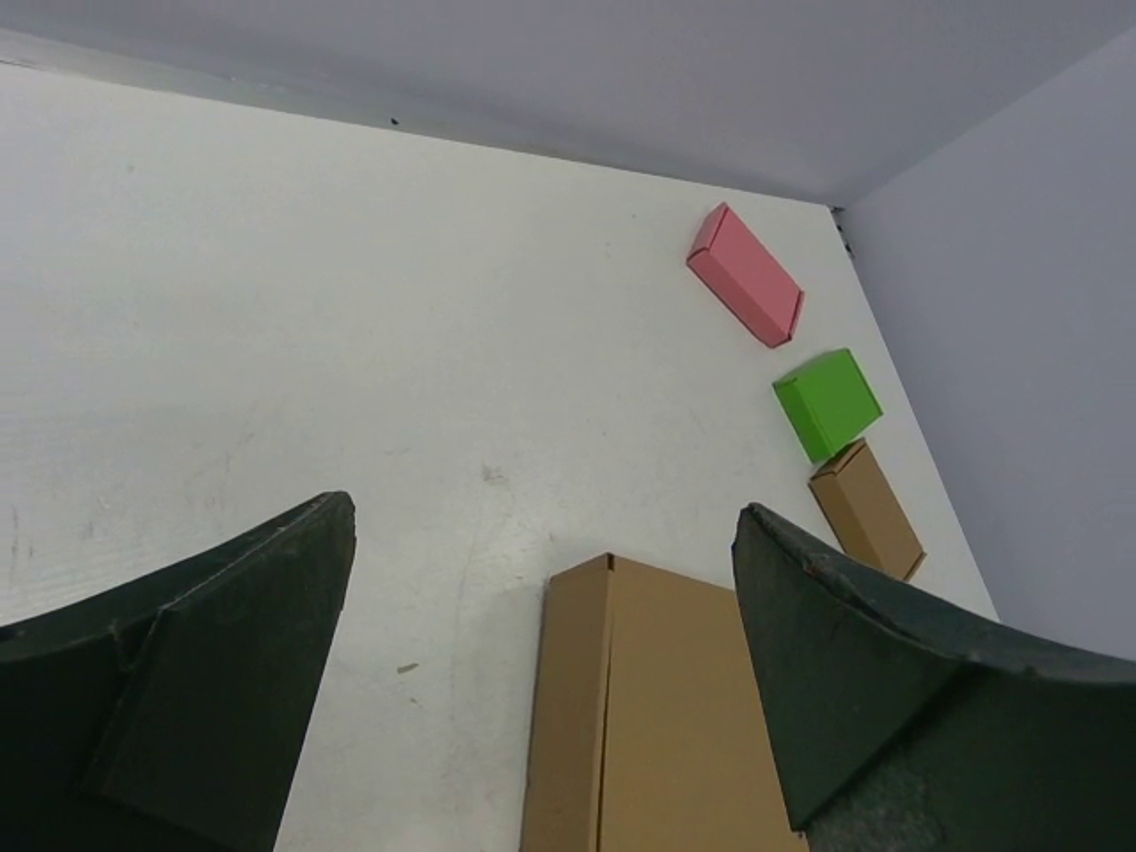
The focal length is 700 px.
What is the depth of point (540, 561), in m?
0.450
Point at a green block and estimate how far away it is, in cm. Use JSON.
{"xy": [826, 398], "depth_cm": 68.2}
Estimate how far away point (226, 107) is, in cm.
42.1
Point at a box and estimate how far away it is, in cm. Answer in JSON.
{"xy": [732, 261], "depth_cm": 66.0}
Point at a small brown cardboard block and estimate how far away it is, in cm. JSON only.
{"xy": [858, 501], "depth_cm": 64.8}
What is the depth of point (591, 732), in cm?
35.5
